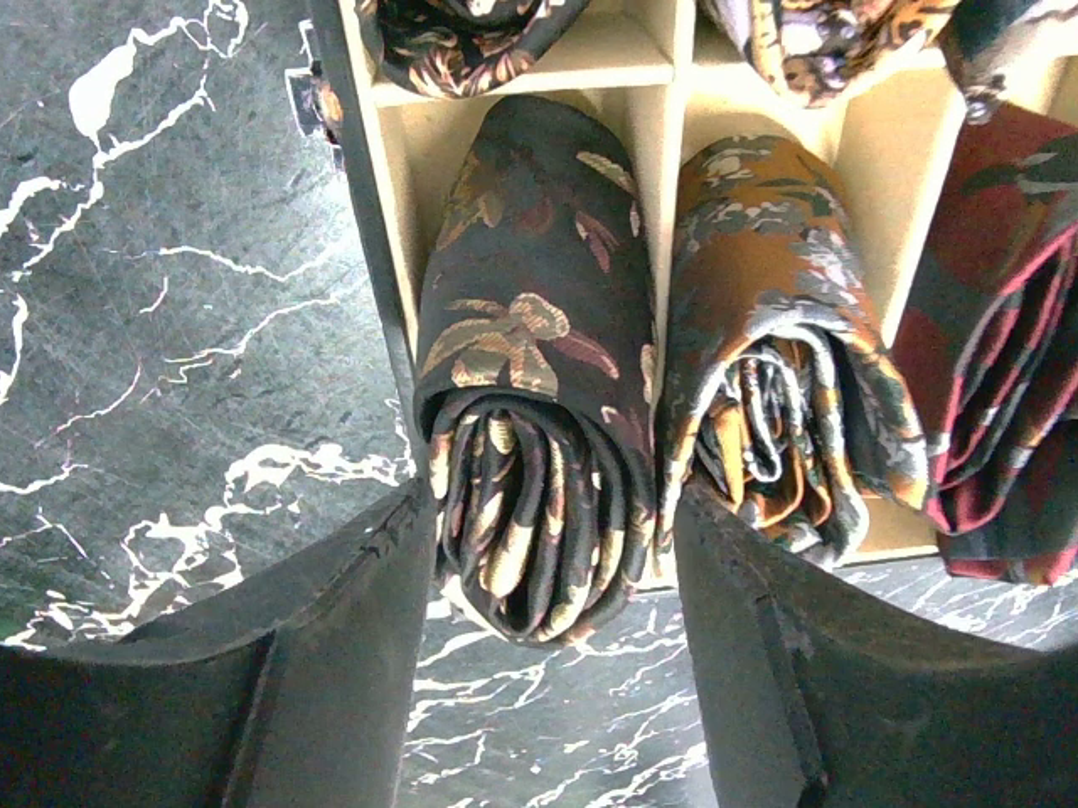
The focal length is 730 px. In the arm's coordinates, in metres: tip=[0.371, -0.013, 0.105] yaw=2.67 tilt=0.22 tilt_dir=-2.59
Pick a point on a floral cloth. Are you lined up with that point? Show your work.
Floral cloth: at (787, 408)
Spot straight below the gripper: (548, 476)
Offset right in the picture ≈ 0.056 m
Offset up in the picture ≈ 0.003 m
Picture right, in the arm's axes = (cos(yaw), sin(yaw)) = (cos(2.67), sin(2.67)) = (-0.891, 0.454)
Picture up, in the arm's axes = (-sin(yaw), cos(yaw)) = (-0.454, -0.891)
Move = offset right · picture right + offset up · picture up = 0.056 · (-0.891, 0.454) + 0.003 · (-0.454, -0.891) = (-0.051, 0.023) m
Target = tip + move = (0.371, -0.013) + (-0.051, 0.023) = (0.320, 0.010) m
Length of the move = √((-0.051)² + 0.023²) = 0.056 m
Lined up (within 0.02 m)? 0.056 ≥ 0.02, so no
